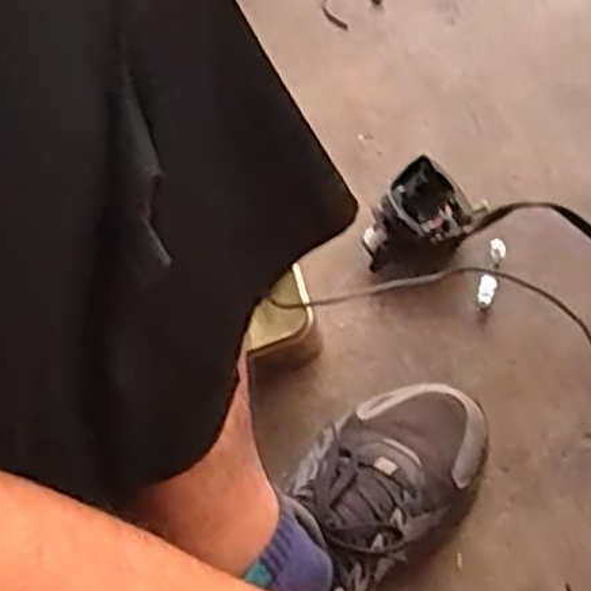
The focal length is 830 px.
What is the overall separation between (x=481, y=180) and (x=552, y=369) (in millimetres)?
159

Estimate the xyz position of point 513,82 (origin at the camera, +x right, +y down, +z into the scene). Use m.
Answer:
(0.173, -0.167, 0.662)

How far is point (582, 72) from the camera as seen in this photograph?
0.655 m

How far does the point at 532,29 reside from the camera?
0.676m

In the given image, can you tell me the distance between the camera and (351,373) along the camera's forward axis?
61.5 centimetres

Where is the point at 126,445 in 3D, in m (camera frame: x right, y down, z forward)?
(-0.062, 0.058, 0.324)

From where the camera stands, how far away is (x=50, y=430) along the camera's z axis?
302mm

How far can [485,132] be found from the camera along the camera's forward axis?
0.654 meters

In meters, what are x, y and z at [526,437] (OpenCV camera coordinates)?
(0.166, 0.102, 0.574)

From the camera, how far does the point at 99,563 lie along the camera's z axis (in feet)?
0.916

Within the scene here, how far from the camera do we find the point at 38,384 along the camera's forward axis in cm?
29.8

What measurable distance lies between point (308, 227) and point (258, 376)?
0.269m

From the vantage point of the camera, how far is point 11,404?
0.990 feet

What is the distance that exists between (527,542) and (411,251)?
226 mm

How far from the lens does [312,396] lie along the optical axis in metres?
0.614
